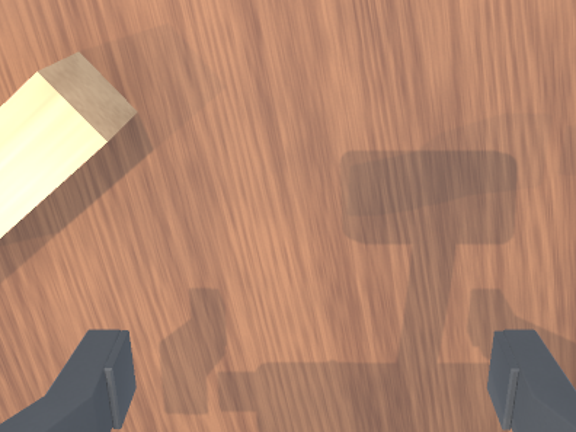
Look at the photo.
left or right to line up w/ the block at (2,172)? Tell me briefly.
I'd say left.
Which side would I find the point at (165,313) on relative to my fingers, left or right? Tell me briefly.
Easy: left.
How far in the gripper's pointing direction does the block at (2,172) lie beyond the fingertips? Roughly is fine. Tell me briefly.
About 4 centimeters along the axis.
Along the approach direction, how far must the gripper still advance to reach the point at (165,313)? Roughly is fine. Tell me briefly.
Roughly 7 centimeters.
